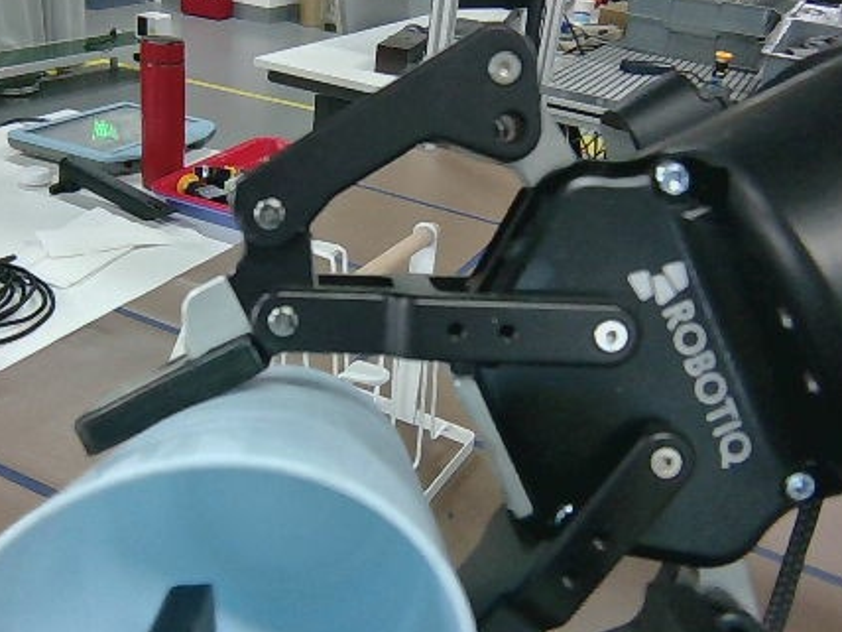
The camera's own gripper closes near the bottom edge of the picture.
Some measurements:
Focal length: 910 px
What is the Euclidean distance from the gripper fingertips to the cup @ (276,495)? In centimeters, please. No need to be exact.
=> 5
